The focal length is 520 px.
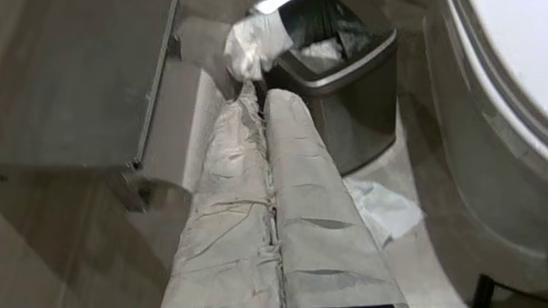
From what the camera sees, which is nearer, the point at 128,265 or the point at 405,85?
the point at 128,265

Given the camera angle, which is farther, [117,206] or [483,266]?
[483,266]

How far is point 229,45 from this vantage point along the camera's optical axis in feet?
2.586

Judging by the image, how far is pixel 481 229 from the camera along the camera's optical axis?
0.956 meters

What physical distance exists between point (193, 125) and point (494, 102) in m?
0.348

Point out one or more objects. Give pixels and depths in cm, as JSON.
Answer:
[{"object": "steel waste bin", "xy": [339, 74], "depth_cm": 77.6}]

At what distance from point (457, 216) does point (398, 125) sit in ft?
0.753

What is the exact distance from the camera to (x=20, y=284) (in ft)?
1.053

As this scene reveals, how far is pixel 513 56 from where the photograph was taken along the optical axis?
0.548m

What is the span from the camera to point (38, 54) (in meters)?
0.302

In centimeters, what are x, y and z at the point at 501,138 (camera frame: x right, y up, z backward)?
(24.7, 1.8, -60.1)

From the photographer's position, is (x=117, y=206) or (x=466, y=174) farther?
(x=466, y=174)

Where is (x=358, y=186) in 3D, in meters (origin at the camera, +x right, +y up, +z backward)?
(0.158, -0.062, -1.024)

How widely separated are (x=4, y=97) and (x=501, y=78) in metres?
0.477

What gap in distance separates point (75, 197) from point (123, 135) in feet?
0.475

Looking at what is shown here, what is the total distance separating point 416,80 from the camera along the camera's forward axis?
116.4cm

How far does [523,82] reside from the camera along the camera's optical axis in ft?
1.749

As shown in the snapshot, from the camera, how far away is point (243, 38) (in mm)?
823
